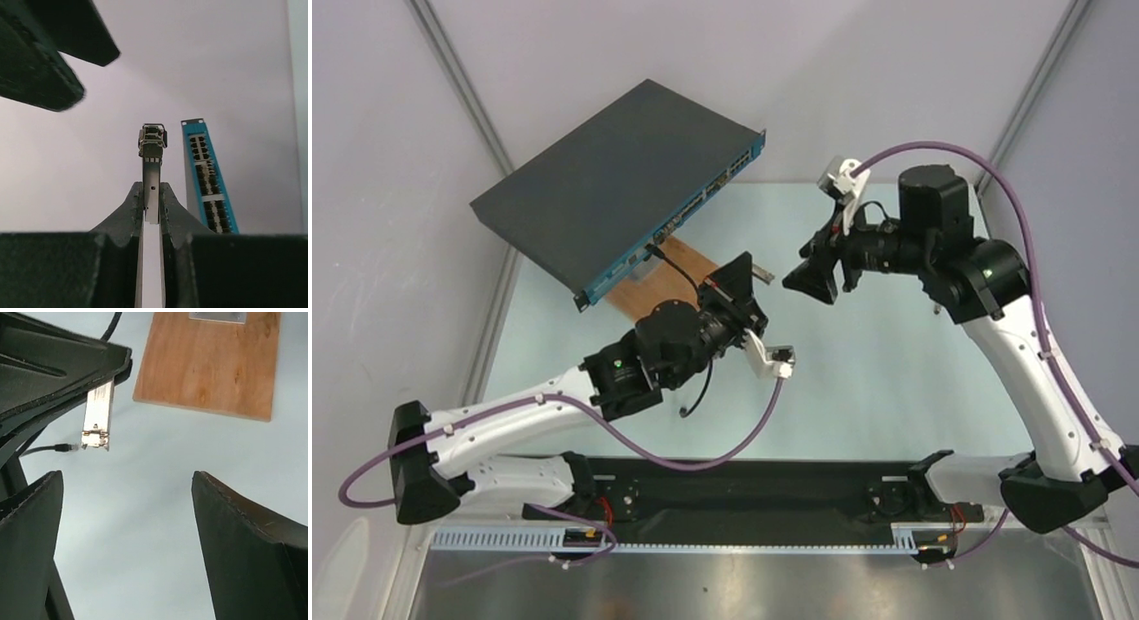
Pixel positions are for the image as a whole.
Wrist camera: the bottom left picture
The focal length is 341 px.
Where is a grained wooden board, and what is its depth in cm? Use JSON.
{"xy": [220, 362], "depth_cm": 54.6}
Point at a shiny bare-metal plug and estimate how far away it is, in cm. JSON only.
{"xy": [97, 418], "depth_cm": 18.4}
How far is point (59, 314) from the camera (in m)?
0.629
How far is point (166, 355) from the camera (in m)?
0.565
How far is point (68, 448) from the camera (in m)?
0.549
